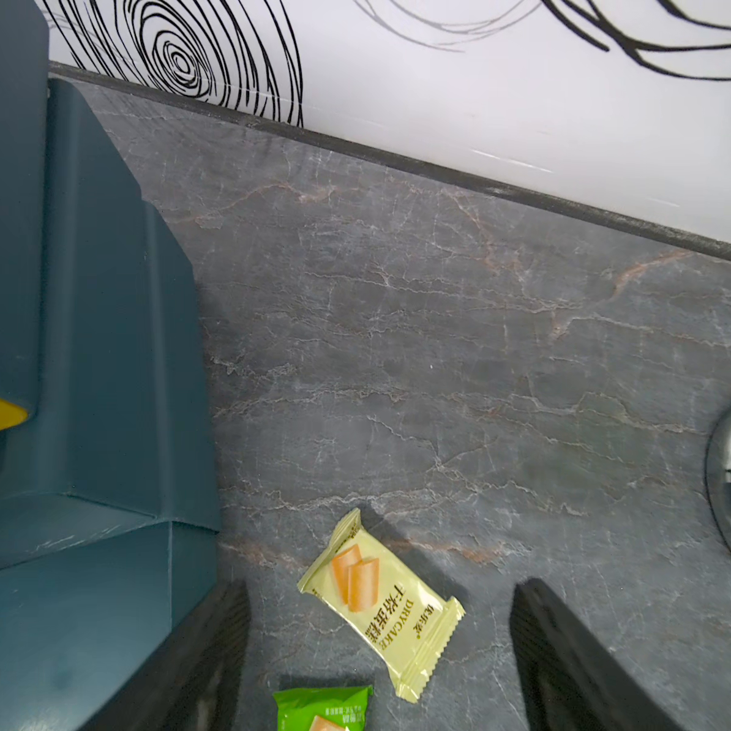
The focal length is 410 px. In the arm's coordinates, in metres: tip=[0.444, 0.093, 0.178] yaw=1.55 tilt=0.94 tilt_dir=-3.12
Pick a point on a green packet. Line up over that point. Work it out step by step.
Green packet: pixel (311, 710)
Spot straight below the gripper: (394, 596)
Gap right in the image ≈ -0.044 m
Gap up in the image ≈ -0.049 m
Image right, in the arm's axes = (cos(yaw), sin(yaw)) = (cos(1.55), sin(1.55)) = (0.021, 1.000)
Image up, in the arm's axes = (-sin(yaw), cos(yaw)) = (-1.000, 0.021)
Move = gap right * image right + gap up * image up = -0.044 * (0.021, 1.000) + (-0.049) * (-1.000, 0.021) = (0.048, -0.045) m
Target = tip + move = (0.444, 0.093) + (0.048, -0.045) = (0.492, 0.048) m
Distance to move = sqrt(0.048^2 + (-0.045)^2) = 0.066 m
Lined up before the move (within 0.02 m)? 0.066 >= 0.02, so no
